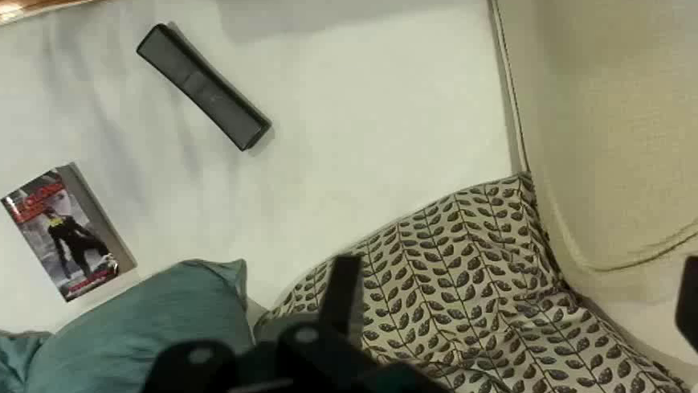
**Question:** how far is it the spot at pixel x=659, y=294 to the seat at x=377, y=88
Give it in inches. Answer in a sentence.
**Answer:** The distance is about 16.9 in.

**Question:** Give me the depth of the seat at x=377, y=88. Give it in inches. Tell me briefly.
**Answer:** Approximately 31.2 in.

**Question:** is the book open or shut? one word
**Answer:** Shut

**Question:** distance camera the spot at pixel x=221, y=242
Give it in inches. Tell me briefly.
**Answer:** Somewhere near 34.3 in.

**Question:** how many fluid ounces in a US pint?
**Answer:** There are 16 US fluid ounces in a US pint.

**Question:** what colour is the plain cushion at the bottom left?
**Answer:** Teal, a bluish green

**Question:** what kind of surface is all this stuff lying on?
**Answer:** It's lying on a pale, off-white surface that looks like a sofa seat.

